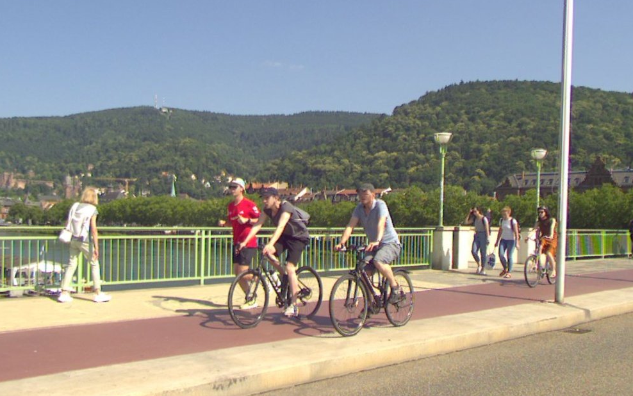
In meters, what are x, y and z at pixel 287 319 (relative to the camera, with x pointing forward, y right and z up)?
(8.29, -0.39, -1.53)

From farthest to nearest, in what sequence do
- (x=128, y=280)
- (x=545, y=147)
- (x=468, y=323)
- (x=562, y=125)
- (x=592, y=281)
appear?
(x=545, y=147) → (x=592, y=281) → (x=562, y=125) → (x=128, y=280) → (x=468, y=323)

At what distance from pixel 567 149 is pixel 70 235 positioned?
27.5 ft

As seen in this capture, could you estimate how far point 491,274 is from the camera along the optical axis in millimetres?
15821

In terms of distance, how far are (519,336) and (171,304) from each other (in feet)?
16.1

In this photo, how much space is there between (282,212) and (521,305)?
4.68 metres

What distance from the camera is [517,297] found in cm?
1168

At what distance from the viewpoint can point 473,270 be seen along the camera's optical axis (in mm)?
16736

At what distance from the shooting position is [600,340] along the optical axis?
8.87 m

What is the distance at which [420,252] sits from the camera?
1653 centimetres

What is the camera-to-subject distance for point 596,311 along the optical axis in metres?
11.0

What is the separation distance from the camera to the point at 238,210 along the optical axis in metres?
9.16

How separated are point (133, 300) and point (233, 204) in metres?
2.12

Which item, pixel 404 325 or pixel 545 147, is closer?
pixel 404 325

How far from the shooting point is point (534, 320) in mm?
9433

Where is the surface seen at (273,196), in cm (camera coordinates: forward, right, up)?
(798, -56, 2)

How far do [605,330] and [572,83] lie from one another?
4.16 m

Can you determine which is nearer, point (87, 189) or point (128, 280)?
point (87, 189)

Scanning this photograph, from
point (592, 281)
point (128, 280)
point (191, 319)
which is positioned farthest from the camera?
point (592, 281)

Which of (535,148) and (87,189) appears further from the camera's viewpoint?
(535,148)

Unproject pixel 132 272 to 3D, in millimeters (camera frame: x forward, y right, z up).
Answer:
(10516, -3139, -1213)

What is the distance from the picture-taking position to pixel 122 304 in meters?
8.84

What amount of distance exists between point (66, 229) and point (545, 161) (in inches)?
638
